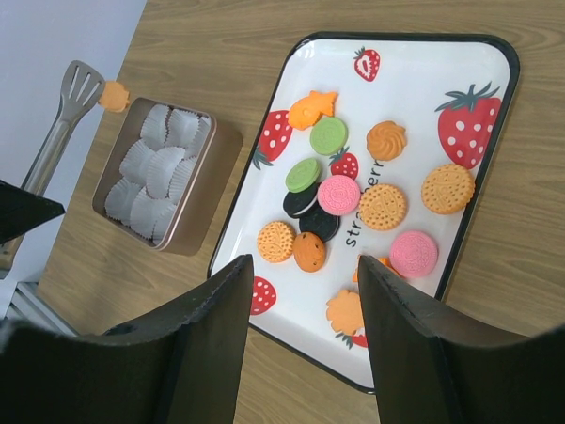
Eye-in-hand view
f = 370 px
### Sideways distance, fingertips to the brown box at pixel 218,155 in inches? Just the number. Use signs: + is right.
-4.2

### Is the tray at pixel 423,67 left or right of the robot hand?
right

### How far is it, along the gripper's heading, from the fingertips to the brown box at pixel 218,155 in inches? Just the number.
10.8

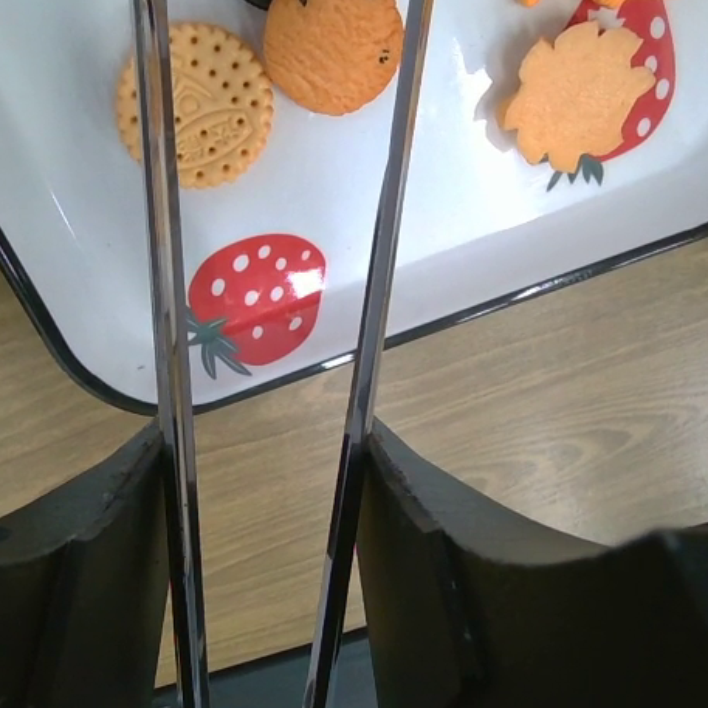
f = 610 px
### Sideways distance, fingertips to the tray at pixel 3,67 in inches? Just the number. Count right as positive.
-3.1

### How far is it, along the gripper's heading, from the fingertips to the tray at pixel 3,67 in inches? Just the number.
4.0

